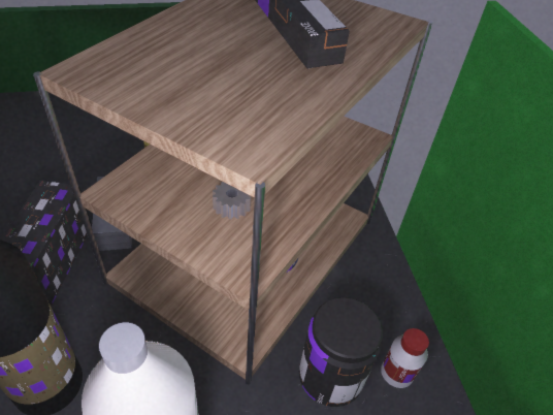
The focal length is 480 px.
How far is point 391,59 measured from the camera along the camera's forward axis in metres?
0.522

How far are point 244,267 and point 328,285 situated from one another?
25.2 cm

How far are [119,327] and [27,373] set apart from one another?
253 millimetres

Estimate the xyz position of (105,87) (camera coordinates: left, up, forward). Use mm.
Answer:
(164, 115, 451)

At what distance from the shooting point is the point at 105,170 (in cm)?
88.5

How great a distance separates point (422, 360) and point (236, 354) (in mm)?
233

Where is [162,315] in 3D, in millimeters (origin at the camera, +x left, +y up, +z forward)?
(161, -152, 658)

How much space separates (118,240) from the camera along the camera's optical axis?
29.11 inches

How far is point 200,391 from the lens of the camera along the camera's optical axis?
1.978 feet

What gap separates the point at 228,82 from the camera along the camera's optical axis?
1.541 feet

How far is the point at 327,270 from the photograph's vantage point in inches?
28.96

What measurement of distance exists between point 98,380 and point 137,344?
0.173 ft

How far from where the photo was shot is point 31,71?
102.2cm

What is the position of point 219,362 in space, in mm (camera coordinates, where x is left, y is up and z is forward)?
(78, -210, 633)

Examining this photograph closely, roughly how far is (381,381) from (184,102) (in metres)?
0.441

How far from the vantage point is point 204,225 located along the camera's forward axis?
0.559m

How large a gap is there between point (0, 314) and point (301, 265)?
43.4 cm

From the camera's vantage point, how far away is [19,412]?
0.565 meters
